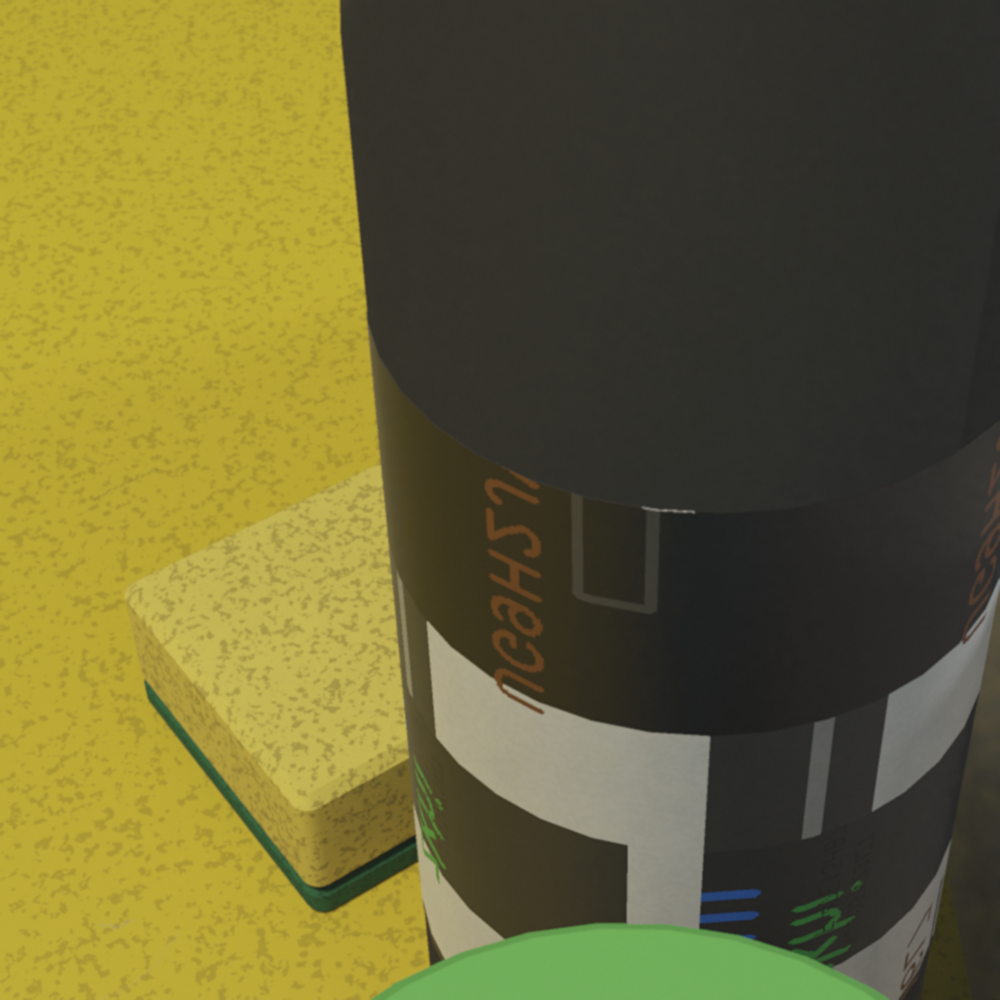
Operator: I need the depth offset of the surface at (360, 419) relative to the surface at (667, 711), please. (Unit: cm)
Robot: 21.9 cm
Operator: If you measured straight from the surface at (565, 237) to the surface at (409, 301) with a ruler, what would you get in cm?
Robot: 2.7 cm
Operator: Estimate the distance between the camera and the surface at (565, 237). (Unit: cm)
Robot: 18.8 cm
